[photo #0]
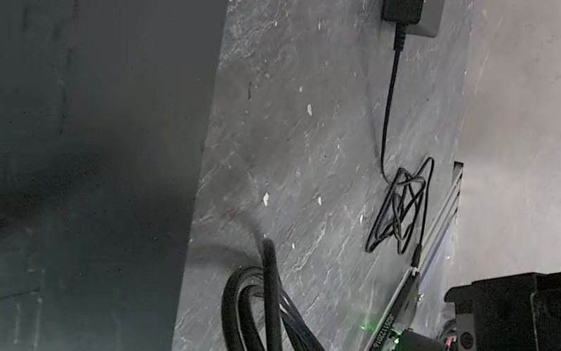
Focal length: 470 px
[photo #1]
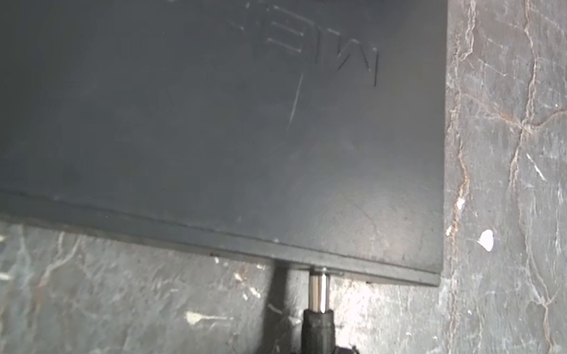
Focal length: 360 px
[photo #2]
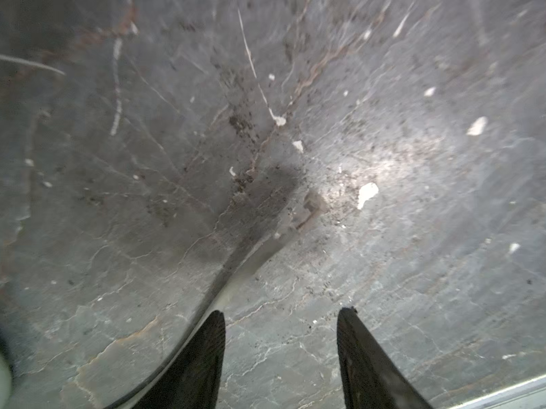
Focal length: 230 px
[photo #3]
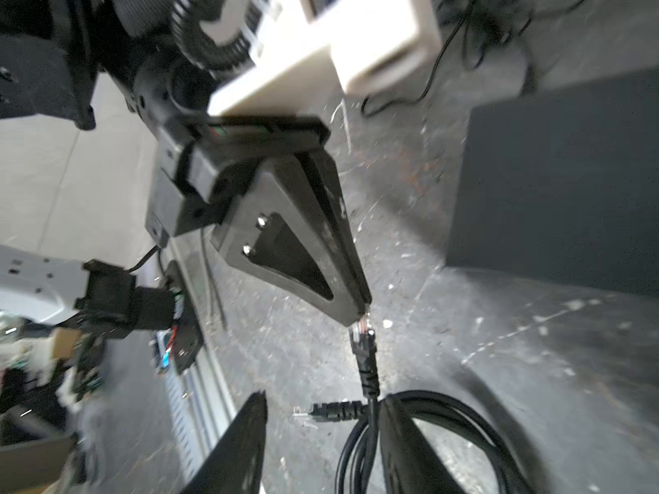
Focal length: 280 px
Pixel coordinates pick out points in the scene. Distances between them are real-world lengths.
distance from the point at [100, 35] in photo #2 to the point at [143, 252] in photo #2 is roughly 85 mm
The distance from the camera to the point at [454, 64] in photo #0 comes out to 496 mm.
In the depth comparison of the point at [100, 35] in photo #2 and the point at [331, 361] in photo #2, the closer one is the point at [100, 35] in photo #2.
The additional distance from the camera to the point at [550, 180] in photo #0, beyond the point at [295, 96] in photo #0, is 374 mm.
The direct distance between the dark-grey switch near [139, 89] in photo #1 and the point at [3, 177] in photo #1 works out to 29 mm.
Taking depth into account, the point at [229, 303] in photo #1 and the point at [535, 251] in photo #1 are 124 mm apart.
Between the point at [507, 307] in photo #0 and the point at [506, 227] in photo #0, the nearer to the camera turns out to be the point at [507, 307] in photo #0.
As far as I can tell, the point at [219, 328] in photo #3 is 374 mm from the camera.
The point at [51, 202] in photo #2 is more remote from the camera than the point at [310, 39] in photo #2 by 25 mm.
